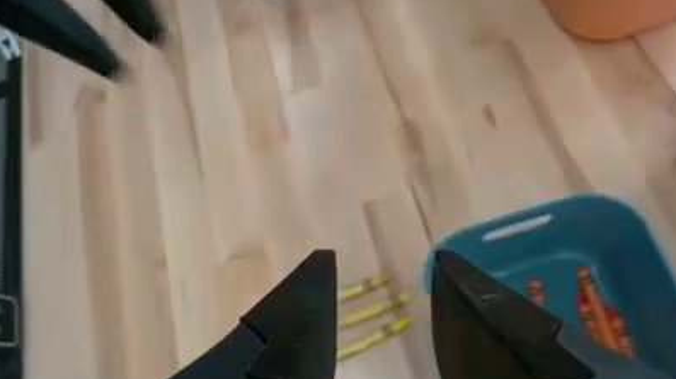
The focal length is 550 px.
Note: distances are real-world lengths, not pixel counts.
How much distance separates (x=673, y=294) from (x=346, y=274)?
229 millimetres

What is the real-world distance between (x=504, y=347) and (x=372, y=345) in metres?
0.365

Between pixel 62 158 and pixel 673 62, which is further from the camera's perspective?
pixel 62 158

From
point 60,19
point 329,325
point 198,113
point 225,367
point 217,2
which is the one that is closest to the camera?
point 225,367

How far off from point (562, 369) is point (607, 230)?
1.138ft

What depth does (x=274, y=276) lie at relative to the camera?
461 millimetres

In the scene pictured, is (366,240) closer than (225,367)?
No

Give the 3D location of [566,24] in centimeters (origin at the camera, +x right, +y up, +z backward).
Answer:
(20.0, 14.5, -48.3)

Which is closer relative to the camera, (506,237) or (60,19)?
(60,19)

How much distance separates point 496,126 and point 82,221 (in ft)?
1.273

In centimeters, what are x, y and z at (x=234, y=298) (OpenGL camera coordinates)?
(-8.6, -9.1, -46.1)

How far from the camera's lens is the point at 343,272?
0.451m

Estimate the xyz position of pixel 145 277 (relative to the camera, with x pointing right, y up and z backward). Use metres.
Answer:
(-0.168, -0.077, -0.485)

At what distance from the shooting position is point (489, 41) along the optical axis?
1.656 feet

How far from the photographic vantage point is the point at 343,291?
443 millimetres

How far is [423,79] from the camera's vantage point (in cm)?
50.4

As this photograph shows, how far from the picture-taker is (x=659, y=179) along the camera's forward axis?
16.80 inches

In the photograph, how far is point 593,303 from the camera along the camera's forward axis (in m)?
0.393

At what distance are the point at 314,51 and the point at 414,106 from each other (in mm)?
119

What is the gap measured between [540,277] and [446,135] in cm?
14.3

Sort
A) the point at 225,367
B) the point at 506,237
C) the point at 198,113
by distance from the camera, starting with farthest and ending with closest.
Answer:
1. the point at 198,113
2. the point at 506,237
3. the point at 225,367

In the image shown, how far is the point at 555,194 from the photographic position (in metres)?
0.440

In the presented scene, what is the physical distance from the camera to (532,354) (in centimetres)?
6.7
